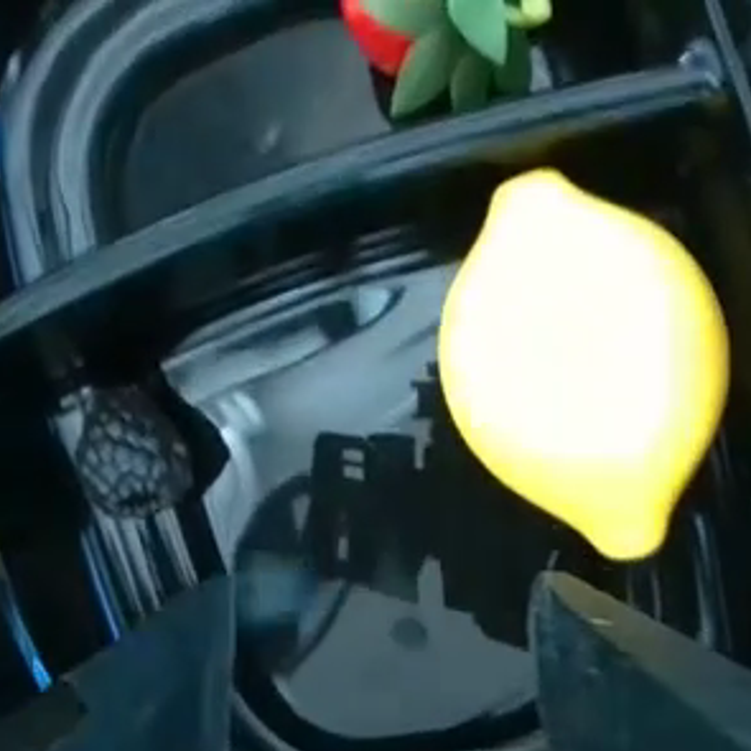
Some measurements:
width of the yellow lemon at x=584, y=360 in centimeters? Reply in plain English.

Maybe 4.3cm.

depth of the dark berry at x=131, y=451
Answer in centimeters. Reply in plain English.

The camera is 16.4cm from the dark berry at x=131, y=451.

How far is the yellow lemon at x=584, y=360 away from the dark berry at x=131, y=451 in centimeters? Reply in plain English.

Around 8.8cm.

